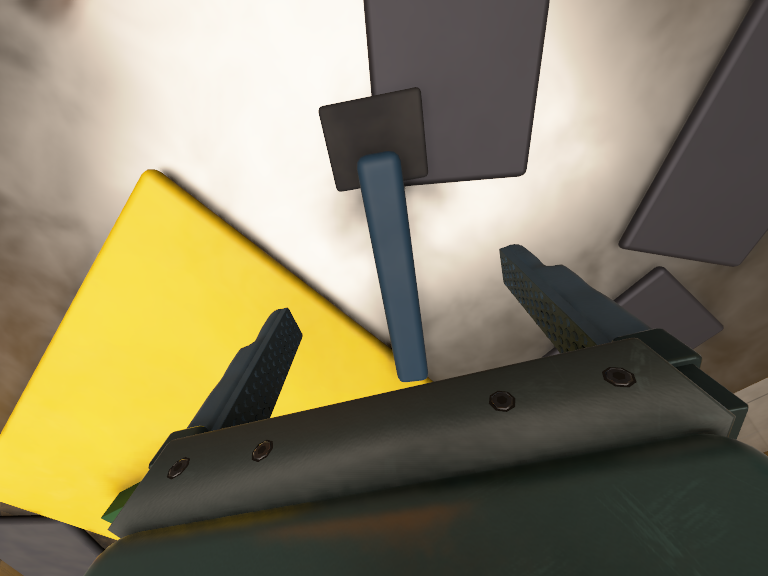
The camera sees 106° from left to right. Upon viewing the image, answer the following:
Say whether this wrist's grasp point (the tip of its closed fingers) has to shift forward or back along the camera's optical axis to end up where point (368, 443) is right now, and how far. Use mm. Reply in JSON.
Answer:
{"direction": "back", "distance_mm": 97}

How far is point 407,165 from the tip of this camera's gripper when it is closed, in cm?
8.9

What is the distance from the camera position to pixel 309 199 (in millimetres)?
210

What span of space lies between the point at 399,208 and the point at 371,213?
0.018m

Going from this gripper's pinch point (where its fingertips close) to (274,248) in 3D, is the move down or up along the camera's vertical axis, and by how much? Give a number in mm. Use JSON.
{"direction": "up", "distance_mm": 35}

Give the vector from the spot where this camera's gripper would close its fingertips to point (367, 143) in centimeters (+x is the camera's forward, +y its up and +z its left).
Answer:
(2.8, 9.3, 1.5)

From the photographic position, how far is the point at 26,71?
0.575ft

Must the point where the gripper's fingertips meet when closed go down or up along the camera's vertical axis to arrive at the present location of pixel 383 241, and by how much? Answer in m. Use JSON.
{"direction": "up", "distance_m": 0.035}

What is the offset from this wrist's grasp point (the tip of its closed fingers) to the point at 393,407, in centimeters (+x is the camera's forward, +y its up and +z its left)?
(-9.1, -2.2, 0.3)

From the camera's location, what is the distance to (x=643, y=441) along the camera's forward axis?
4.4cm

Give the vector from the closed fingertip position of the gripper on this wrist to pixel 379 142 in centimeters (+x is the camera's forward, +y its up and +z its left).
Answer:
(2.8, 9.4, 0.8)

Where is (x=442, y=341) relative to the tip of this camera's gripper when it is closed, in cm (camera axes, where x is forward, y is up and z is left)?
(11.8, -4.6, -4.9)

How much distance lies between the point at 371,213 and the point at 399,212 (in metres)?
0.018

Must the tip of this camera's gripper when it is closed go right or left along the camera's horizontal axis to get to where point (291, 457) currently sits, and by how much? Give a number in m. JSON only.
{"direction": "left", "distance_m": 0.023}

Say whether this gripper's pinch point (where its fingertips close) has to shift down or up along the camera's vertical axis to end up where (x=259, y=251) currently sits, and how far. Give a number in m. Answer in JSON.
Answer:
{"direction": "up", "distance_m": 0.031}

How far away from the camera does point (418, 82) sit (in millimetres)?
171

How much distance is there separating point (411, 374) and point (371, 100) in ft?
0.673

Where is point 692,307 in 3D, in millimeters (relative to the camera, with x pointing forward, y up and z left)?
(243, -16, -257)

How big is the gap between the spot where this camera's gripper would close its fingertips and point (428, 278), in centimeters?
9.4

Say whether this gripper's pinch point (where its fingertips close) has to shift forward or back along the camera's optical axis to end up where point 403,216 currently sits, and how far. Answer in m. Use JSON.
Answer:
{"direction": "forward", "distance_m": 0.038}
